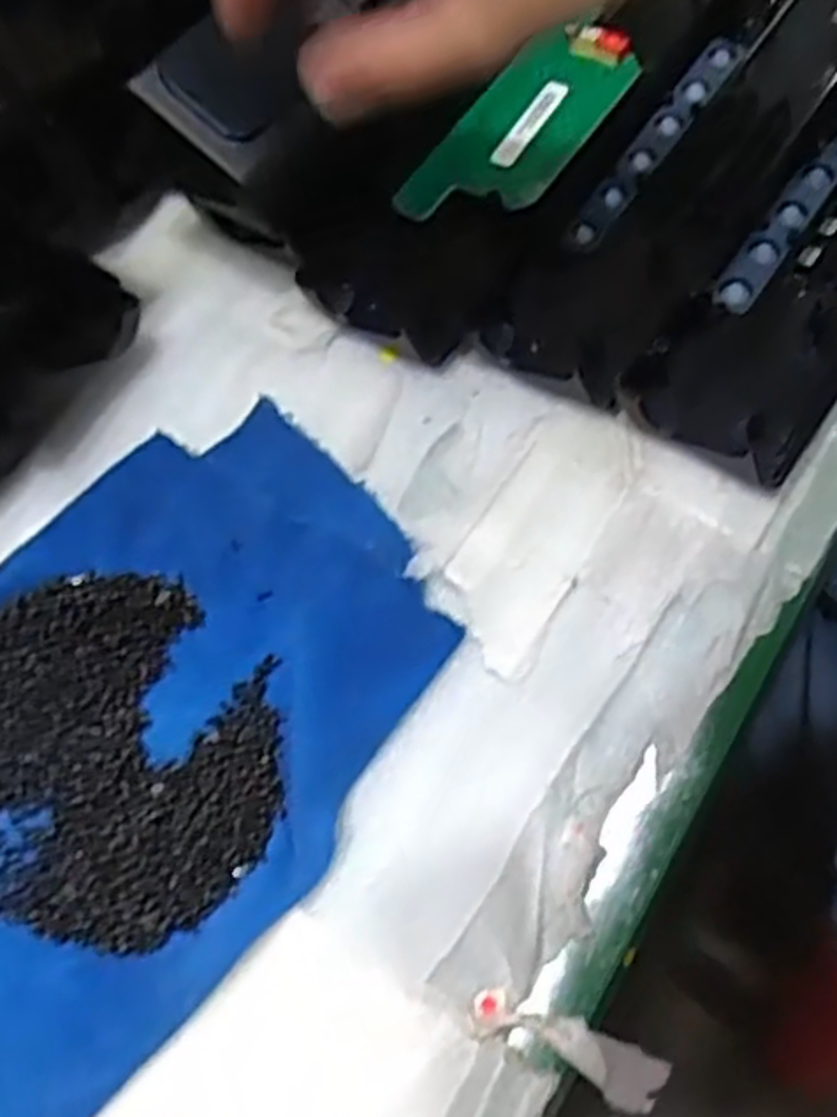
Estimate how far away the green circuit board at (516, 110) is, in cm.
43.4
